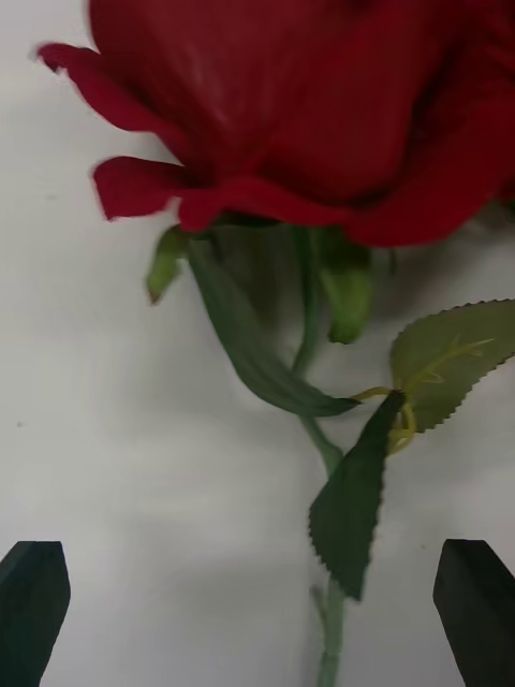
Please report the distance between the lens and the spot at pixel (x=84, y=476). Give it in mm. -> 140
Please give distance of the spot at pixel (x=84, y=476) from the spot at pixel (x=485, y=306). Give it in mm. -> 135
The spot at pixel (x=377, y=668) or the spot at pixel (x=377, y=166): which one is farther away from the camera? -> spot at pixel (x=377, y=668)
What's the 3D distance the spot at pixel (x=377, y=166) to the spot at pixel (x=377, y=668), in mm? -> 172
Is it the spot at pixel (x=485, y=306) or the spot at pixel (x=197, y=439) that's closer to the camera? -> spot at pixel (x=485, y=306)
